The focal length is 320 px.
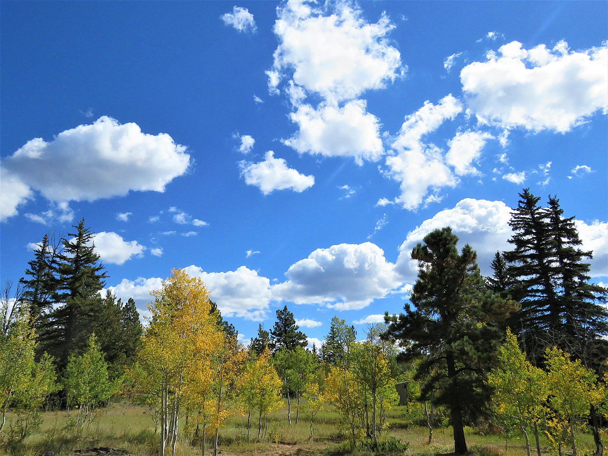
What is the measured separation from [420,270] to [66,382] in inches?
1136

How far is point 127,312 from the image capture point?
6244 cm

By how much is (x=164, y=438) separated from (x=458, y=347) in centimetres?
1528

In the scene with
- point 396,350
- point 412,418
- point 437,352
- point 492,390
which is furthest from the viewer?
point 396,350

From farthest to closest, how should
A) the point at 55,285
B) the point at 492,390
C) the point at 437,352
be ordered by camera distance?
the point at 55,285 → the point at 437,352 → the point at 492,390

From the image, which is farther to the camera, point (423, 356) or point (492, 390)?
point (423, 356)

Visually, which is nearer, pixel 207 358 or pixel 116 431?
pixel 207 358

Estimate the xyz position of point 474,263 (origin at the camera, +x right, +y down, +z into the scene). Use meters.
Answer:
(10.33, 2.13, 19.34)

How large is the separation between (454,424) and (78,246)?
143 ft

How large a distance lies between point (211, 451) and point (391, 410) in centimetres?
3194

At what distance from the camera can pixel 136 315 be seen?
61938 millimetres

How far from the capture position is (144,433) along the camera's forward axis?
21391mm

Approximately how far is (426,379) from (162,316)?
54.2ft

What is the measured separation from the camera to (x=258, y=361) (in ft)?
85.6

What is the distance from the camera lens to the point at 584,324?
81.5ft

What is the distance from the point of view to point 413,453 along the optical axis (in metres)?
17.9

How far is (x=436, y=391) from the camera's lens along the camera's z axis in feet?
64.2

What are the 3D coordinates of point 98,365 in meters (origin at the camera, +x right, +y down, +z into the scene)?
(-15.02, 10.03, 23.30)

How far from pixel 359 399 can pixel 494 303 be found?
11.2m

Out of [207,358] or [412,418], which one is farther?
[412,418]

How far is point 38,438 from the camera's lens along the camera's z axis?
18078mm

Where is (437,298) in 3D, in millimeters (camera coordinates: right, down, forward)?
(8008, 4231, 19156)

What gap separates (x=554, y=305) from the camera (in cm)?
2856
